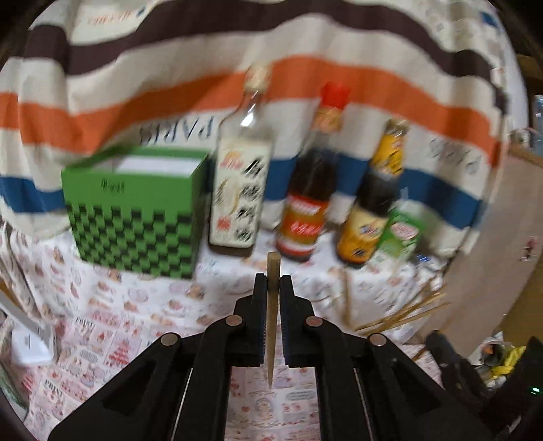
Before I pick it up, is the bottle labels wider than 8 centimeters? True or false?
false
If I'm looking through this camera, how far away is the bottle labels? Tell me briefly.
24.0 centimeters from the camera.
